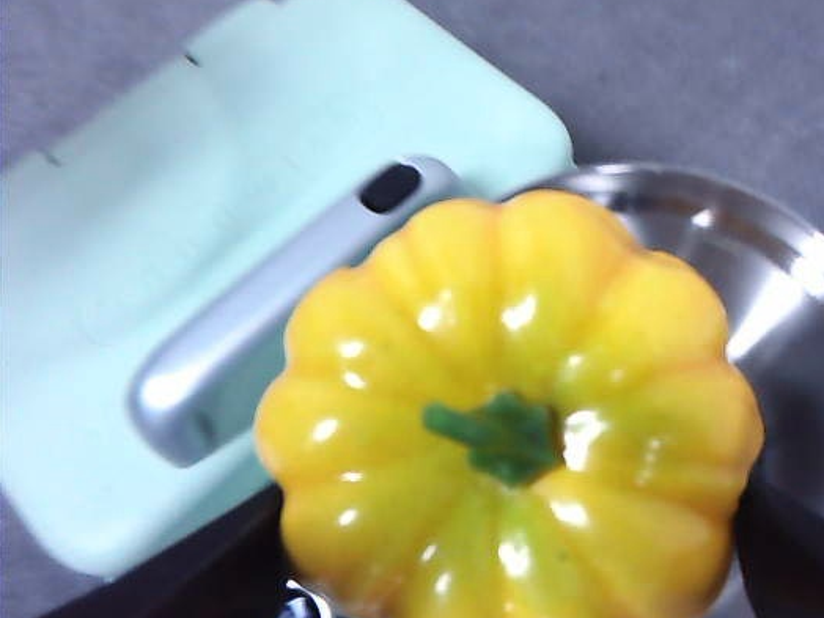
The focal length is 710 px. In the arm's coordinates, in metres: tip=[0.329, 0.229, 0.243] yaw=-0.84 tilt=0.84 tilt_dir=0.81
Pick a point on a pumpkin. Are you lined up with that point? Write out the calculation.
Pumpkin: pixel (508, 434)
Spot straight below the gripper: (519, 499)
Gap right in the picture: about 0.001 m
Gap up in the picture: about 0.002 m
Picture right, in the arm's axes = (cos(yaw), sin(yaw)) = (cos(-0.84), sin(-0.84)) = (0.667, -0.745)
Picture up, in the arm's axes = (-sin(yaw), cos(yaw)) = (0.745, 0.667)
Move = gap right * picture right + gap up * picture up = 0.001 * (0.667, -0.745) + 0.002 * (0.745, 0.667) = (0.002, 0.001) m
New position = tip + move = (0.329, 0.229) + (0.002, 0.001) = (0.331, 0.230) m
Length of the move = sqrt(0.002^2 + 0.001^2) = 0.002 m
Lined up (within 0.02 m)? 0.002 < 0.02, so yes
